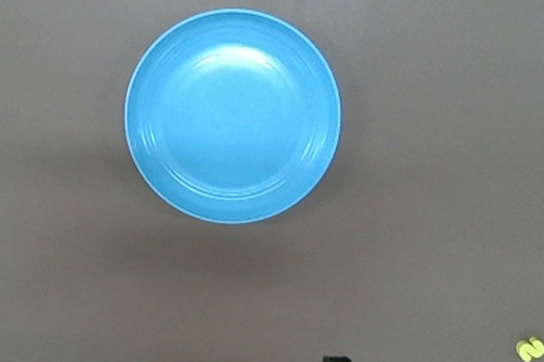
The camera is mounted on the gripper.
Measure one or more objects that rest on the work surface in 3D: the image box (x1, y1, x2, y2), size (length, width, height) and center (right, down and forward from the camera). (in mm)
blue plate: [125, 9, 342, 224], [193, 192, 19], [-38, -58, 519] mm

